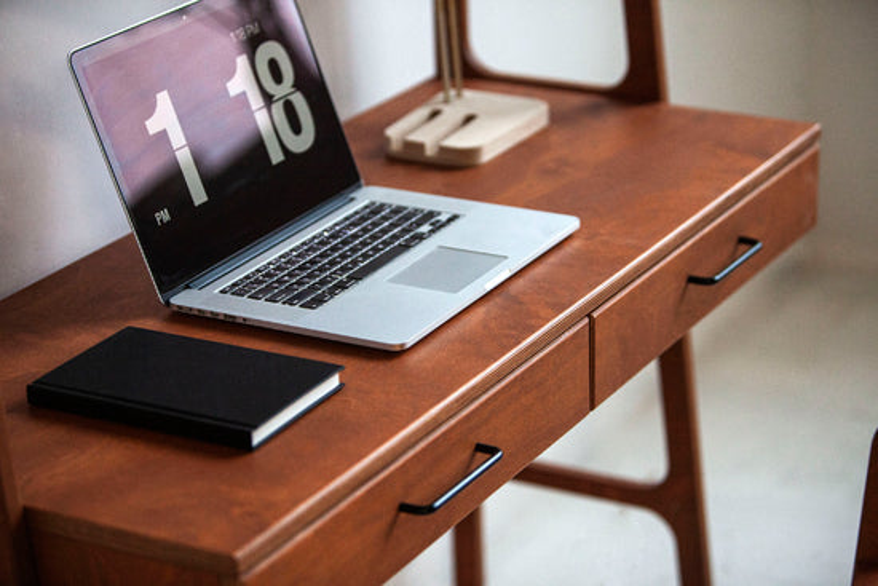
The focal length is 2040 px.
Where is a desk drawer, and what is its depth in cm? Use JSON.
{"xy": [701, 257], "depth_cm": 204.4}
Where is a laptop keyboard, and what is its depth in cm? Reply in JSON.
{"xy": [339, 256], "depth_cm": 191.8}
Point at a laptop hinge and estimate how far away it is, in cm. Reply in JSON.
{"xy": [272, 240], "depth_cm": 196.2}
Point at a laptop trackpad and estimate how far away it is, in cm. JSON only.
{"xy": [447, 269], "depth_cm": 187.6}
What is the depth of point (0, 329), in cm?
186.5
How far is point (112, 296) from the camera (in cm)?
191.8
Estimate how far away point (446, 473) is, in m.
1.707
